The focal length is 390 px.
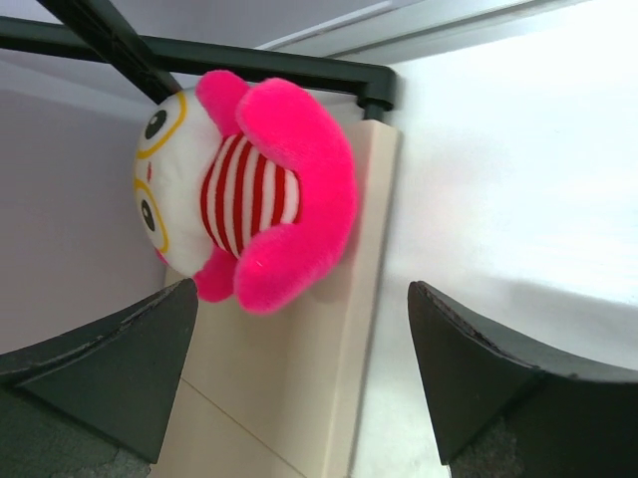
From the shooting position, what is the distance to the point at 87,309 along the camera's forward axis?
1.165ft

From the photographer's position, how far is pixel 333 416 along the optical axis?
9.38 inches

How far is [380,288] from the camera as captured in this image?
253 mm

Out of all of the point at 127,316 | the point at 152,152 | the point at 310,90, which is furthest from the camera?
the point at 310,90

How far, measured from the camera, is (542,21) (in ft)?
0.655

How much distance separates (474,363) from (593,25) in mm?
188

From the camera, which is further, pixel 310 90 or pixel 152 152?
pixel 310 90

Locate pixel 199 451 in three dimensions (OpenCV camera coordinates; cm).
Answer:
(-10.2, 18.1, 33.7)

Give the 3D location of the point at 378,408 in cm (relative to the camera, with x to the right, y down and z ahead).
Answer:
(3.9, 10.5, 24.7)

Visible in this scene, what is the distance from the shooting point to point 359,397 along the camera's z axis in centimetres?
25.7

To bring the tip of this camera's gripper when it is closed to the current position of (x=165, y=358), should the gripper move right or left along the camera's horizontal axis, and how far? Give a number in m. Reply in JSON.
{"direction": "left", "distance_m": 0.041}

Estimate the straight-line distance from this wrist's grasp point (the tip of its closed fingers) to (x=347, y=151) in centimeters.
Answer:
9.1

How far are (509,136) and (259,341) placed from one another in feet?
0.691

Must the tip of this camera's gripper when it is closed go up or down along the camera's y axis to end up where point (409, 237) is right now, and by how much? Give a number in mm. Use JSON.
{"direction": "up", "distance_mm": 21}

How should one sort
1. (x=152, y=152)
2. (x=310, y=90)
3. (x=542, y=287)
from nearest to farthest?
(x=542, y=287)
(x=152, y=152)
(x=310, y=90)

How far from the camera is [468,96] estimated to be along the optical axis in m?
0.222

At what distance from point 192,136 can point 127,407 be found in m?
0.174

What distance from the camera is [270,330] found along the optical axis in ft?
0.921

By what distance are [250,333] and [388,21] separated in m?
0.245

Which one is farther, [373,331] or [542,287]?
[373,331]

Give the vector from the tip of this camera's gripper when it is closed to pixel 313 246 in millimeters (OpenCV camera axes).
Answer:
(3, -16, 52)

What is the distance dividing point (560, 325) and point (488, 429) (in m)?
0.129

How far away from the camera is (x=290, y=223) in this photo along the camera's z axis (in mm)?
199

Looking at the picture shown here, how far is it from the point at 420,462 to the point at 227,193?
0.621ft

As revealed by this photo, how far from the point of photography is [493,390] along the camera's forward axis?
3.07 inches

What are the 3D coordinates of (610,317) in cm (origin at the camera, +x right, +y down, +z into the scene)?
(12.9, 3.2, 17.0)

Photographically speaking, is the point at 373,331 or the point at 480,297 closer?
the point at 480,297
